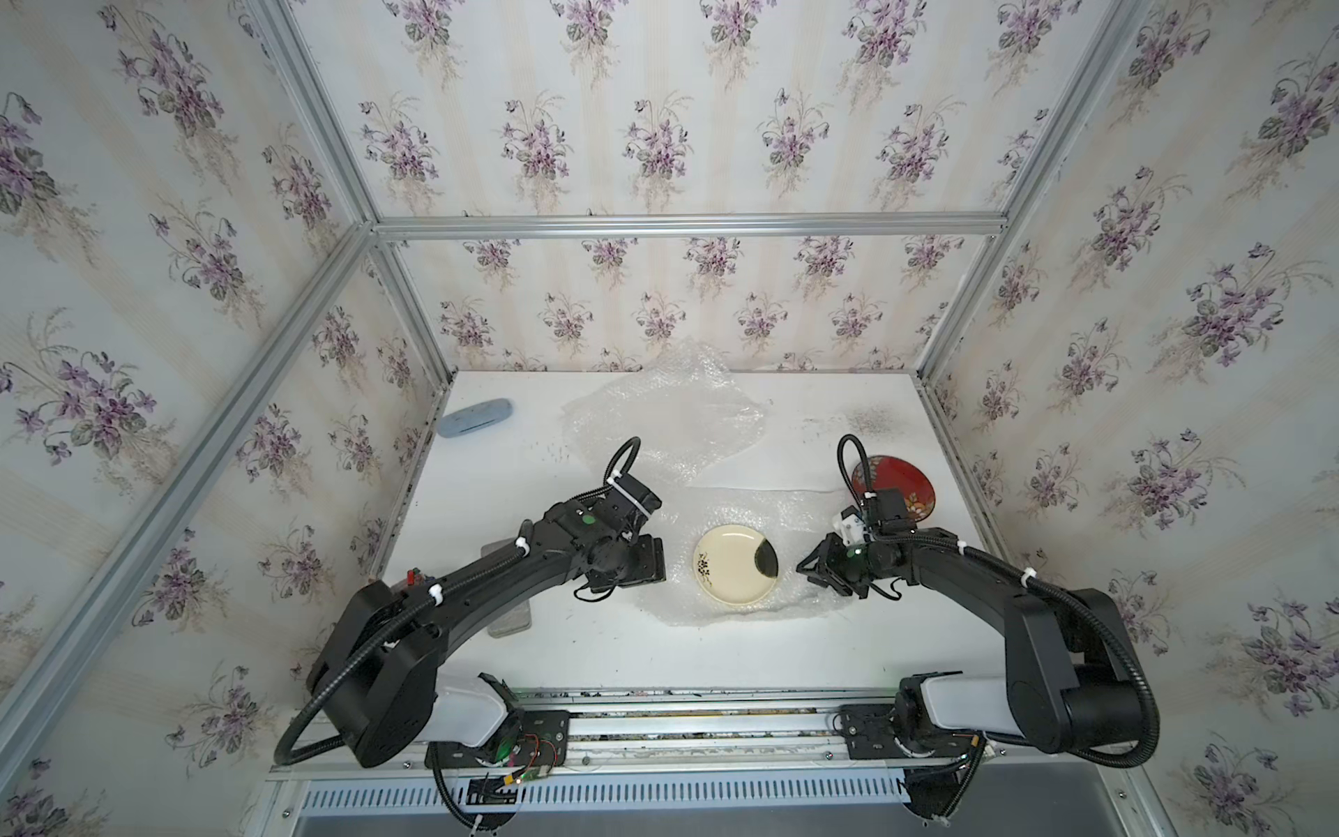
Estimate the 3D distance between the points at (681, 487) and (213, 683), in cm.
73.4
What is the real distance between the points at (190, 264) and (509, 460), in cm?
59.0
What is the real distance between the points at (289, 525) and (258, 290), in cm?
34.8
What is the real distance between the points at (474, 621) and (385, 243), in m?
0.80
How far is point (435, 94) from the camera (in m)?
0.81
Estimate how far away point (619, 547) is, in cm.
62.8
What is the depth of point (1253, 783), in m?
0.60
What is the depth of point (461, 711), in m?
0.56
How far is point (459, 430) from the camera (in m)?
1.09
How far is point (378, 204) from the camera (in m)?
0.94
